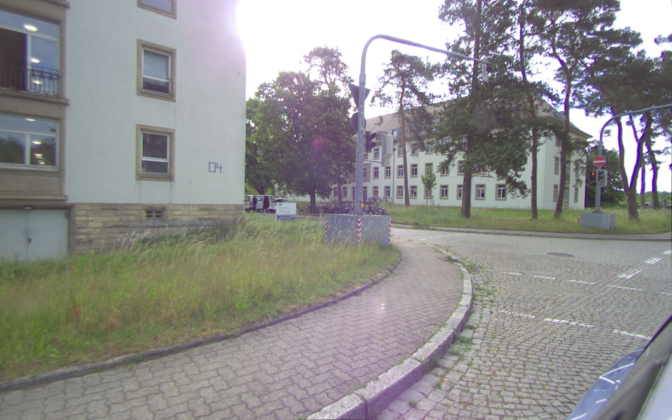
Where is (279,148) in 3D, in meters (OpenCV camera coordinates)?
(-4.28, -4.50, 28.38)

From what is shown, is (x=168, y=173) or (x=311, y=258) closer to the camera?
(x=311, y=258)

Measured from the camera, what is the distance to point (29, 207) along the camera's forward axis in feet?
41.5

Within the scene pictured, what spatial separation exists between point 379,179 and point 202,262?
197 feet

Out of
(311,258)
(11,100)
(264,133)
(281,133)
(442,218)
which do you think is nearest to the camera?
(311,258)

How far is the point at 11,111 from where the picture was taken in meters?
12.2

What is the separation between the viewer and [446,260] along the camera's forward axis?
925cm

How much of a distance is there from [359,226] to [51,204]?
1176cm

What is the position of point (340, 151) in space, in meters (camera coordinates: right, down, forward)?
(0.75, -4.46, 29.64)

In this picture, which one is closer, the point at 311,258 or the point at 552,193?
the point at 311,258

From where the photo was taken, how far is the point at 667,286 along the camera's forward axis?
260 inches

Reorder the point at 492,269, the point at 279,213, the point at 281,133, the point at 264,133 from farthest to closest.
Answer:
the point at 264,133 → the point at 281,133 → the point at 279,213 → the point at 492,269

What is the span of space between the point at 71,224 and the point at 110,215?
1.29 meters

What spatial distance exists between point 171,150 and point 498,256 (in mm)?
13715

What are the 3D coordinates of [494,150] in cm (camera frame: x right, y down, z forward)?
(935, -305, 1991)

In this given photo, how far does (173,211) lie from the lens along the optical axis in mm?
15647

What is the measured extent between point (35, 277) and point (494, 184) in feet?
167

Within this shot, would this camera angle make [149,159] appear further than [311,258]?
Yes

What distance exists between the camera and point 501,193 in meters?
49.3

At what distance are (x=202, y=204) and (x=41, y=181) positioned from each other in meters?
5.92

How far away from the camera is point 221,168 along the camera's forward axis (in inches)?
670

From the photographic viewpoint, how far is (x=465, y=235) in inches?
628

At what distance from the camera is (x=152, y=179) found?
15.1 metres
